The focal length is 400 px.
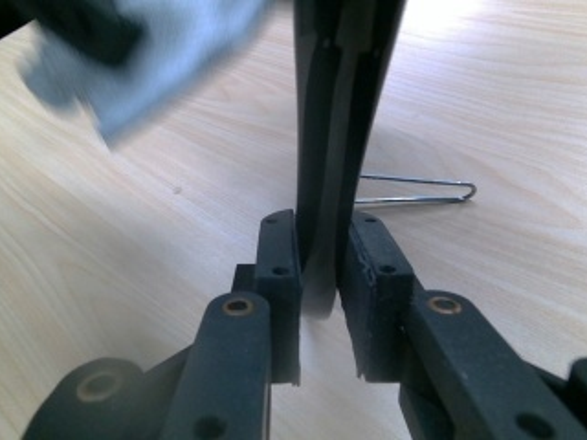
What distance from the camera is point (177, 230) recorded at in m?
0.236

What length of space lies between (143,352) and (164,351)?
1.1 cm

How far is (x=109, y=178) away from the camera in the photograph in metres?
0.277

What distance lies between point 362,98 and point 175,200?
0.207m

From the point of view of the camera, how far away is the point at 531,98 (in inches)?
9.94

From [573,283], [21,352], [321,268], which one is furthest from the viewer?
[21,352]

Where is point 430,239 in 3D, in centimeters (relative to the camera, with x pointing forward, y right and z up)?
(20.4, 6.9, -1.0)

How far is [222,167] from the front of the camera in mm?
262

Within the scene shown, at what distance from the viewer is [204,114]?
0.302 meters

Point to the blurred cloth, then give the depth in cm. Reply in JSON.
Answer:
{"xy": [156, 50], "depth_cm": 14.2}

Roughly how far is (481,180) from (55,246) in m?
0.256

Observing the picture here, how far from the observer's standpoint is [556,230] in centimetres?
19.5

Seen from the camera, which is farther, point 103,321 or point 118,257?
point 118,257

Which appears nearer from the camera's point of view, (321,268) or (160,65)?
(321,268)

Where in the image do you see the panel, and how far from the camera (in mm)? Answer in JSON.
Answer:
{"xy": [342, 101], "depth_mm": 64}

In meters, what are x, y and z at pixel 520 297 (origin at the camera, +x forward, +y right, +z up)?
(0.178, 0.100, -0.035)

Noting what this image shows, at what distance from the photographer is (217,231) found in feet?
0.755

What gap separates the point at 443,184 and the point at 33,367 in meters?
0.236

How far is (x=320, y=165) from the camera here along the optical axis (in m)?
0.074
